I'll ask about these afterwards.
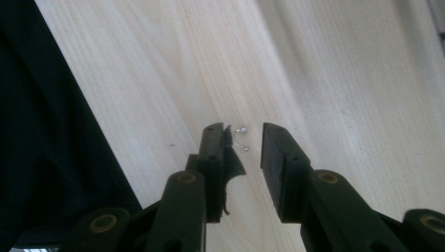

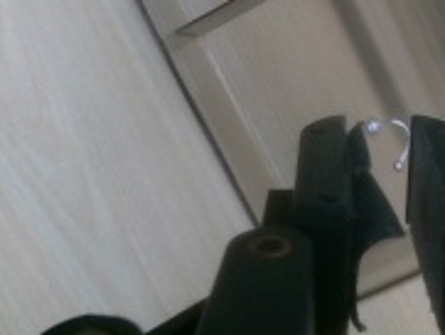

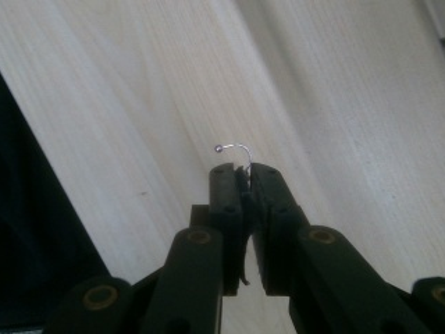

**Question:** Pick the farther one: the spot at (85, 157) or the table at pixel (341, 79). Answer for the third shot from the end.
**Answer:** the spot at (85, 157)

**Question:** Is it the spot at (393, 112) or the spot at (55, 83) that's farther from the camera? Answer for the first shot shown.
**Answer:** the spot at (55, 83)

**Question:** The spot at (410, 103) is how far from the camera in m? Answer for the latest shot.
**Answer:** 0.144 m

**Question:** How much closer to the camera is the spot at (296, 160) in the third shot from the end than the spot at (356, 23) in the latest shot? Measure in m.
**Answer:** 0.065 m

